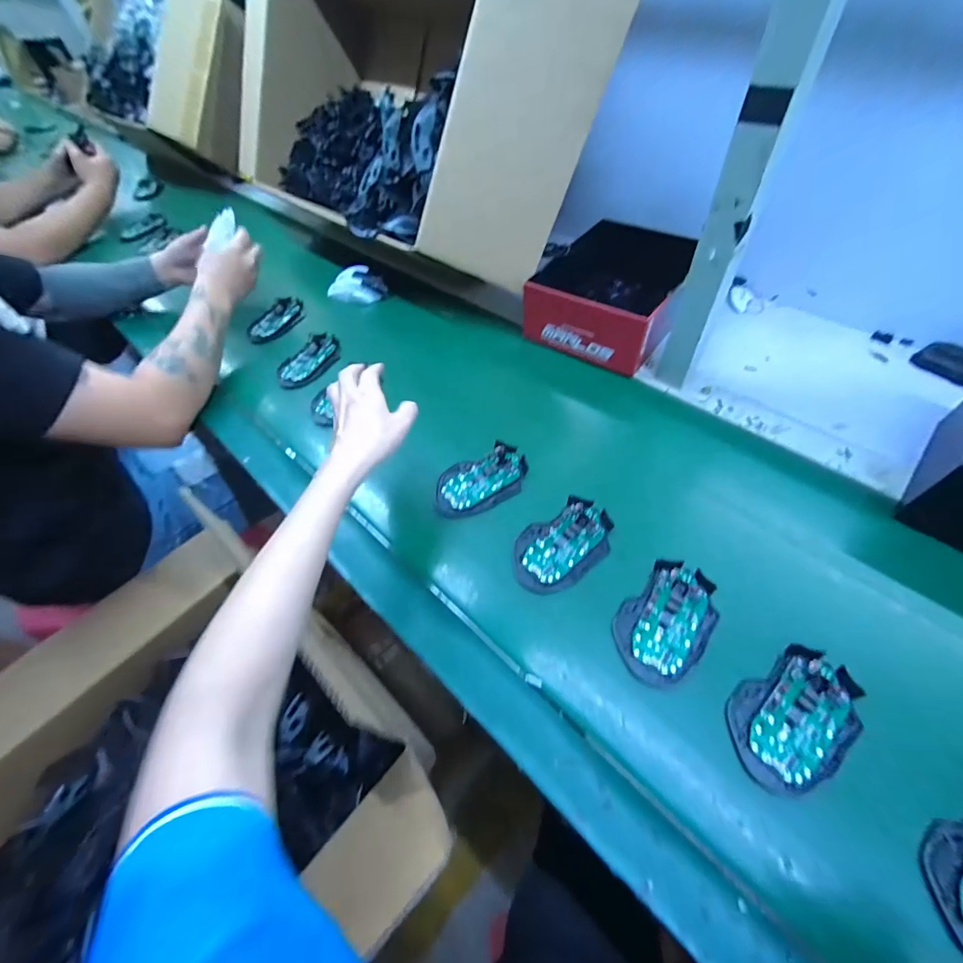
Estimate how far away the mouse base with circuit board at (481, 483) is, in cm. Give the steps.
Endpoints: (437, 506), (526, 458)
Real size ≈ 12.0 cm
Apparent size = √((526 - 437)² + (506 - 458)²) = 101 px
Focal length ≈ 420 px
Depth = focal length × real size / apparent size = 420 × 12.0 / 101 = 49.9 cm
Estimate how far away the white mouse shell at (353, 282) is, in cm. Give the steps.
Endpoints: (329, 285), (387, 292)
Real size ≈ 10.6 cm
Apparent size = √((387 - 329)² + (292 - 285)²) = 58 px
Depth = focal length × real size / apparent size = 420 × 10.6 / 58 = 76.8 cm
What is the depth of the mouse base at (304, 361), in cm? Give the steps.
Endpoints: (281, 387), (336, 337)
Real size ≈ 11.5 cm
Apparent size = √((336 - 281)² + (387 - 337)²) = 74 px
Depth = focal length × real size / apparent size = 420 × 11.5 / 74 = 65.3 cm
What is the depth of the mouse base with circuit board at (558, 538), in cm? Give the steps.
Endpoints: (518, 579), (607, 513)
Real size ≈ 11.6 cm
Apparent size = √((607 - 518)² + (579 - 513)²) = 111 px
Depth = focal length × real size / apparent size = 420 × 11.6 / 111 = 43.9 cm
